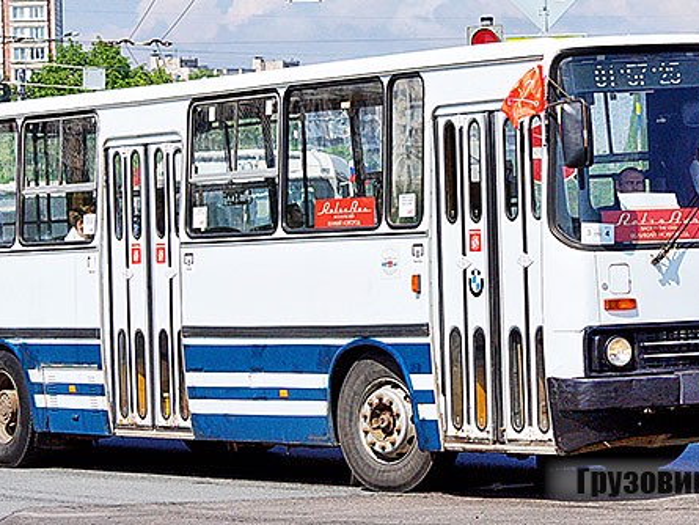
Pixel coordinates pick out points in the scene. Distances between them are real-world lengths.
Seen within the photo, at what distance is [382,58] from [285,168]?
3.97ft

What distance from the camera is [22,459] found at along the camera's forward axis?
712 inches

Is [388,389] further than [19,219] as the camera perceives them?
No

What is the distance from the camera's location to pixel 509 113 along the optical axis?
523 inches

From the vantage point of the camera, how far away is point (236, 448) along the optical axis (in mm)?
16678

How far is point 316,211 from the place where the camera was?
49.0 feet

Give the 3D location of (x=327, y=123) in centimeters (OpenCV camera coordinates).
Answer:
(-15, -94, 1487)

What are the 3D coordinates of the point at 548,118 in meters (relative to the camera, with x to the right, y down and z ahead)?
(1.19, -0.86, 13.08)

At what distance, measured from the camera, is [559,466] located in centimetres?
1512

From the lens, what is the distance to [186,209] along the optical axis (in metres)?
16.1

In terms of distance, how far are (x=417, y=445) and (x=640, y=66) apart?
285cm

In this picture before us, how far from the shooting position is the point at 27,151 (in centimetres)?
1802

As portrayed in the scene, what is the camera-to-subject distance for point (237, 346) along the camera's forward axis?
15.5 meters

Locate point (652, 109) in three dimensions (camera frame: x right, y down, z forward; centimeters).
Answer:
(182, -92, 1318)

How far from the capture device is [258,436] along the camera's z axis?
606 inches

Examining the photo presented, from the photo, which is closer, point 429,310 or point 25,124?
point 429,310

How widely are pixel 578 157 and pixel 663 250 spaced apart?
82 cm

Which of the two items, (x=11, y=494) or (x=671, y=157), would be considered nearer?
(x=671, y=157)

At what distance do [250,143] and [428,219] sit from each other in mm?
2071

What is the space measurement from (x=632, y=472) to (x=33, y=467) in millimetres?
5591

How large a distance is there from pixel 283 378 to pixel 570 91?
3231 mm
